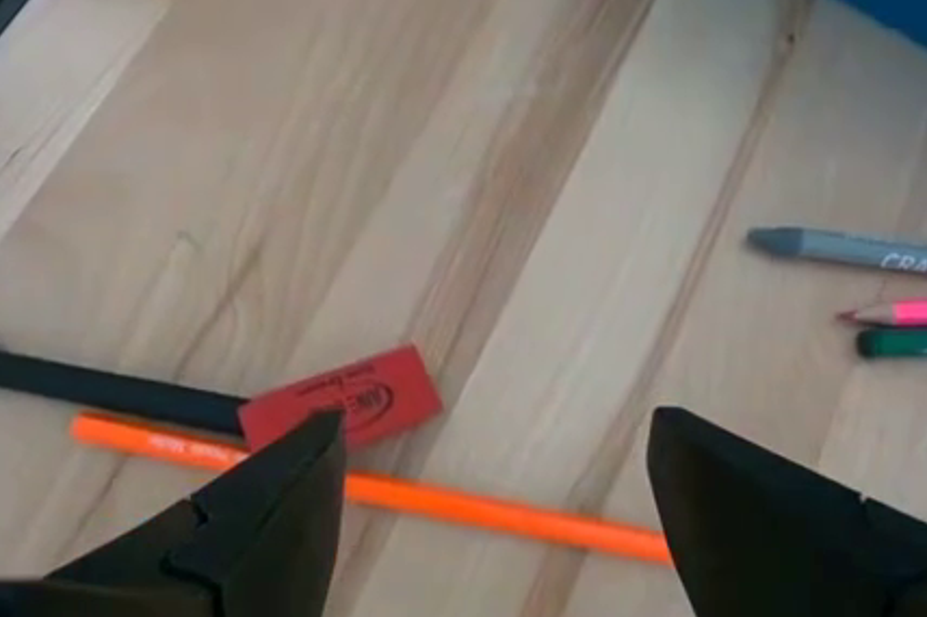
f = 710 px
the orange pencil side-to-side offset relative to the gripper = 2.5 centimetres to the left
jaw tips to the red eraser forward along the approach axis = 7.3 centimetres
the orange pencil depth estimate = 18.1 centimetres
side offset from the fingertips to the red eraser = 2.4 centimetres to the left
